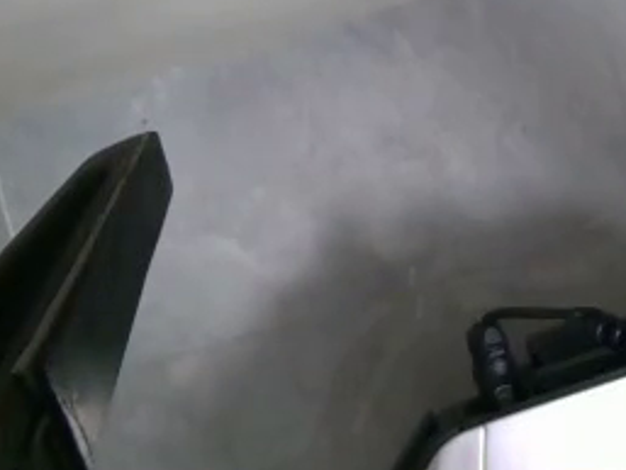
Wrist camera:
I want to know how far the surface at (356, 215) is from the camera. Answer in centimeters. Number only.
70.8
Estimate the distance from the camera to the surface at (590, 62). Answer in centimeters. Number only.
69.4
If I'm looking through this camera, how far away is the surface at (256, 66) in centimeters? Number only.
71.2
Let me know the depth of the surface at (330, 208). Answer in centimeters. Number only.
71.0
Need the farther of the surface at (171, 376) and the surface at (602, 439) from the camera.
surface at (171, 376)
